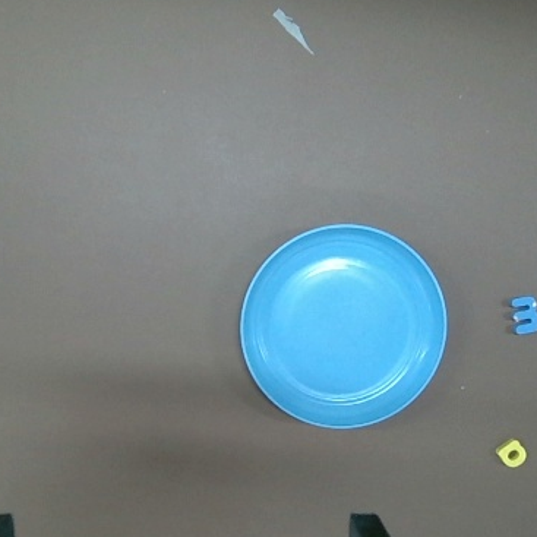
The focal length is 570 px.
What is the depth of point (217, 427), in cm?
57.9
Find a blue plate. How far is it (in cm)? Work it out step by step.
Location: (343, 313)
Edge pixels: (240, 327), (445, 327)
Apparent size = 445 - 240 = 205 px
Real size ≈ 19.6 cm
Depth = focal length · real size / apparent size = 570 · 19.6 / 205 = 54.5 cm
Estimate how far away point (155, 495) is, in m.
0.59
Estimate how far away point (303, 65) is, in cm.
54.3
